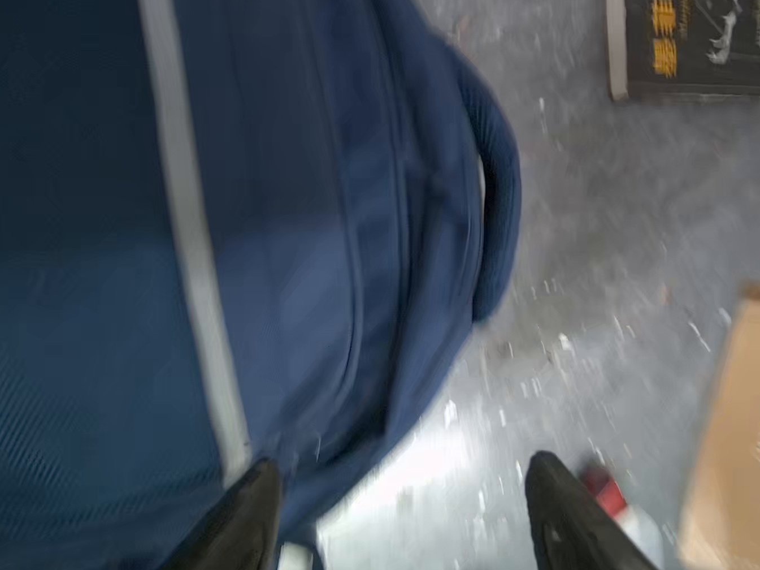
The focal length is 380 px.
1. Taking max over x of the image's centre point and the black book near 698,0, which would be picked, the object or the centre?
the object
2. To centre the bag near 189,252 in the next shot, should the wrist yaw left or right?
left
